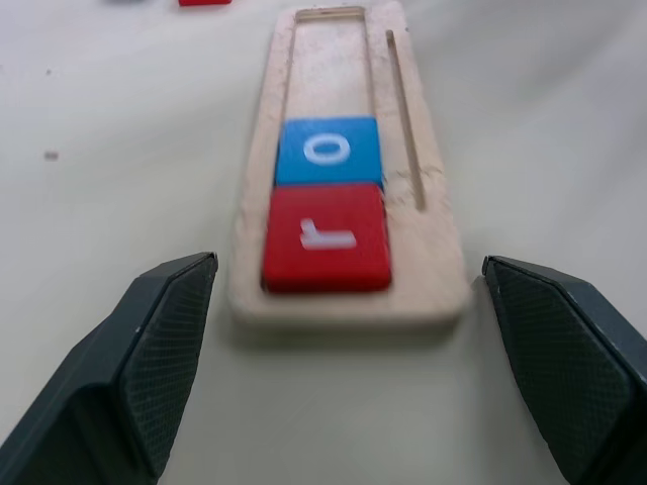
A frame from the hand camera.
- pixel [495, 292] depth (from camera): 0.10 m
- pixel [549, 427] depth (from camera): 0.07 m
- pixel [148, 461] depth (from camera): 0.07 m
- pixel [222, 314] depth (from camera): 0.10 m
- pixel [387, 133] depth (from camera): 0.12 m
- pixel [258, 266] depth (from camera): 0.09 m
- pixel [418, 30] observed depth: 0.18 m
- 3D distance between pixel [549, 427] and pixel [222, 314]: 0.08 m
